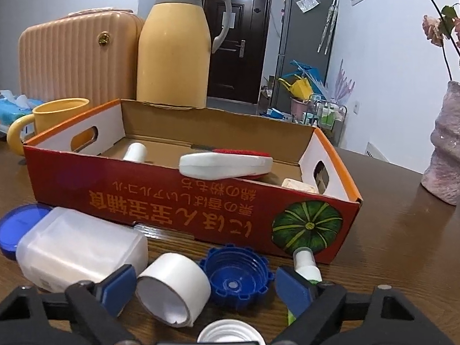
### At what distance from the camera does the small white lid at (221, 330) appear?
~152mm

### How wide does the hand have to open to take the white tape roll at (173, 289)?
~42mm

